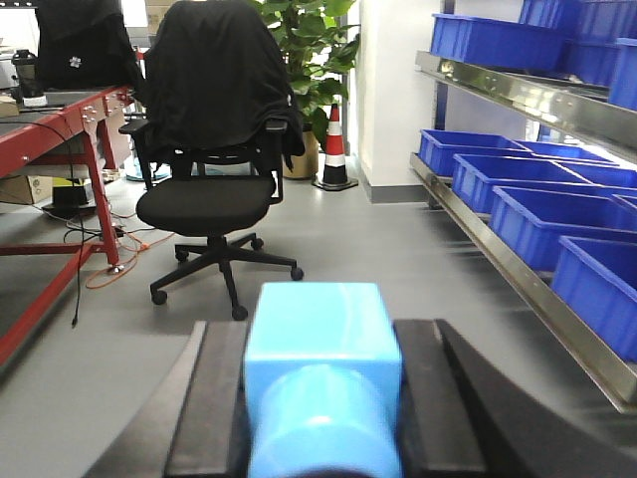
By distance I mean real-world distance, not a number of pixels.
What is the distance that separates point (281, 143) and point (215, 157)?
12.82 inches

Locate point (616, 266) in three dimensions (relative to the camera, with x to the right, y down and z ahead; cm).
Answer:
(84.8, 12.6, 140.4)

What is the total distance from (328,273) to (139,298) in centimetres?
80.9

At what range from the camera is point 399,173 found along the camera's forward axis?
2.800 meters

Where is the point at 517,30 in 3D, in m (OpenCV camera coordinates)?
(0.746, -0.711, 1.848)

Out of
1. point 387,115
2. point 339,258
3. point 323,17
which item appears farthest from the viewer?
point 323,17

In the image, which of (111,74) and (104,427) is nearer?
(104,427)

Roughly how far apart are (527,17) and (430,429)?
245.2 centimetres

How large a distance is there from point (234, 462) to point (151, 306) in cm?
207.1

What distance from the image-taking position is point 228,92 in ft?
6.713

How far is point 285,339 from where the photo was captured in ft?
0.298

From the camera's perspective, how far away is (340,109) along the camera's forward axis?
10.152 ft

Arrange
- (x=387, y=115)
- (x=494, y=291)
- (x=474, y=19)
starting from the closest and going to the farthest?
(x=474, y=19) → (x=494, y=291) → (x=387, y=115)

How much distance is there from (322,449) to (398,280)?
2.105 metres

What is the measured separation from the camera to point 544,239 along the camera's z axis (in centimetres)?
150.2

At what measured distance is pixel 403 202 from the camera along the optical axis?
287.2 centimetres

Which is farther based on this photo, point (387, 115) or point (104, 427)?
point (387, 115)

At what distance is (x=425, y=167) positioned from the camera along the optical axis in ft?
8.037

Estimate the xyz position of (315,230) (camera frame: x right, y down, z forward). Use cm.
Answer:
(-0.6, 4.6, 260.6)

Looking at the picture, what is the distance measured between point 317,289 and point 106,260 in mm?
2502

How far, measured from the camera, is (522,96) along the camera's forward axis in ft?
4.965

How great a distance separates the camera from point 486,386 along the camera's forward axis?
8.3cm

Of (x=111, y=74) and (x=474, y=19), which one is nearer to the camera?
(x=474, y=19)
